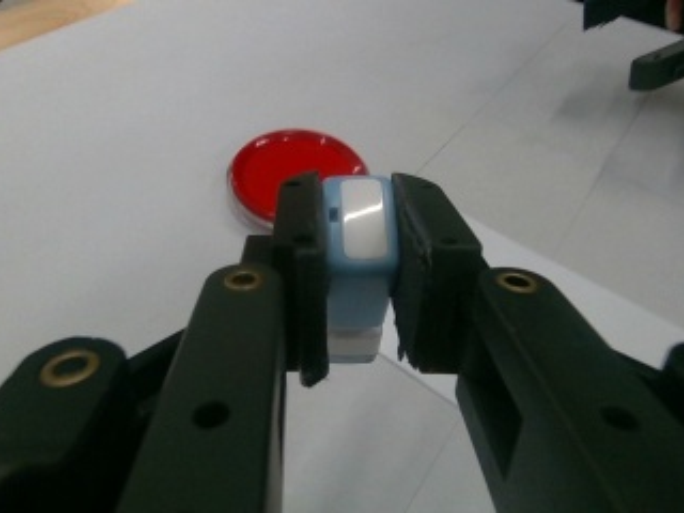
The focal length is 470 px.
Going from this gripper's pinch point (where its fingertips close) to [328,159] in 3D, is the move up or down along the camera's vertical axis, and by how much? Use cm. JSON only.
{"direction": "up", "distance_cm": 5.2}

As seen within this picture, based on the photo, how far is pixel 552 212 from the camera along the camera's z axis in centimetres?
28.1

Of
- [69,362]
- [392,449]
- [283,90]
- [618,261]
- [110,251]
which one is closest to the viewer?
[69,362]

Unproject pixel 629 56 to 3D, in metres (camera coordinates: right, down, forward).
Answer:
(0.251, -0.175, 0.414)

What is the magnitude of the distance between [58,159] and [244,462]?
276 mm

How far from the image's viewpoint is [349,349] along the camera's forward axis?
12.6 cm

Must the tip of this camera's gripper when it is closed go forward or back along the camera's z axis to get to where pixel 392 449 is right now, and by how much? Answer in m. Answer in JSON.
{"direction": "forward", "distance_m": 0.077}

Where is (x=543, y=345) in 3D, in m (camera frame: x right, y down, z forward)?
(0.028, 0.012, 0.065)

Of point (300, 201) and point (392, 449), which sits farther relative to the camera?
point (392, 449)

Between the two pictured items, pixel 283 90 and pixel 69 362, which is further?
pixel 283 90

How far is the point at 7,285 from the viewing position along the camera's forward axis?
208 mm

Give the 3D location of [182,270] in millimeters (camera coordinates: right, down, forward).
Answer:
(-78, 7, 225)

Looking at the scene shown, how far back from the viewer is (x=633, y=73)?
11.18 inches

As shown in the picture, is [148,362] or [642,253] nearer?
[148,362]

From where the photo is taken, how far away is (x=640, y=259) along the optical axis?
265 millimetres

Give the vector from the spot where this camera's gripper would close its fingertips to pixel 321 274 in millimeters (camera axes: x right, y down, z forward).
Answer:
(-4, 8, -22)

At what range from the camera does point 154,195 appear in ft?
0.830

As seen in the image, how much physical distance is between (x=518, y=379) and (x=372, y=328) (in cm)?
5.5

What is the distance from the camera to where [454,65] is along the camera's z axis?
14.71 inches

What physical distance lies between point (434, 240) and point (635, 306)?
0.210 m

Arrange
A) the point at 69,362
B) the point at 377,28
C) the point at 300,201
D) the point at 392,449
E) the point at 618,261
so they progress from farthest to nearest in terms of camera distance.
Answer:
the point at 377,28, the point at 618,261, the point at 392,449, the point at 300,201, the point at 69,362

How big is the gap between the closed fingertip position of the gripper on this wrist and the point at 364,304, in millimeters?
17

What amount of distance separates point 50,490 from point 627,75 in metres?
0.471

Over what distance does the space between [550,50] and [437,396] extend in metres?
0.344

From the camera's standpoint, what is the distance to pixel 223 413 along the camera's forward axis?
0.054 meters

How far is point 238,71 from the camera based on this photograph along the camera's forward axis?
0.336 meters

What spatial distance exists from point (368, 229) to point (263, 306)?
3.9 centimetres
